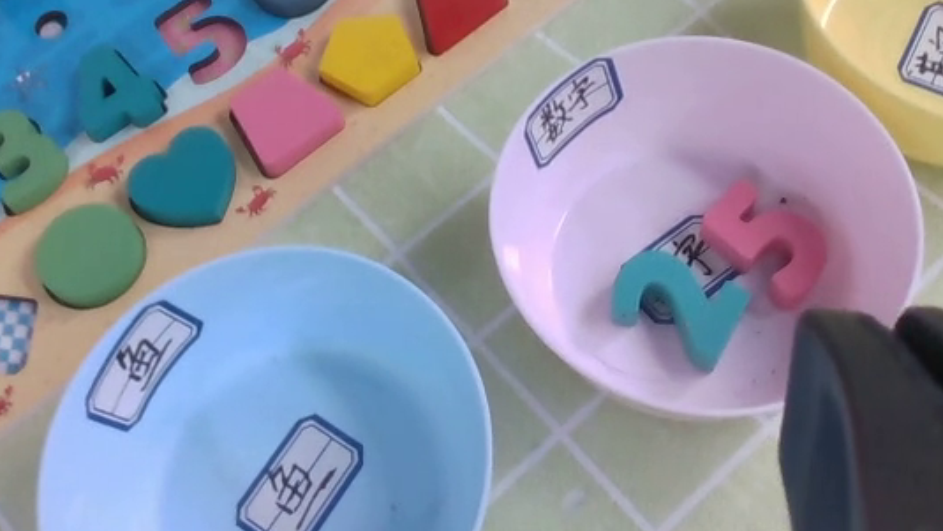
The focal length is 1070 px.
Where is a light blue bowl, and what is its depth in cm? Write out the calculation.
Pixel: (422, 348)
Opposite edges: (59, 411), (487, 411)
Span in pixels = 487 - 59 = 428 px
True span ≈ 11.6 cm
Distance from the camera = focal length * true span / span in pixels = 1070 * 11.6 / 428 = 29.0 cm
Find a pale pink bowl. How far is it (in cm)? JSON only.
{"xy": [580, 256], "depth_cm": 34.9}
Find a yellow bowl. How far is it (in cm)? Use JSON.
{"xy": [845, 11], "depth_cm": 39.0}
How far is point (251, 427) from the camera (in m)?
0.329
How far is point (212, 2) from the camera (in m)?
0.413
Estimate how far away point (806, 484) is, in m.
0.109
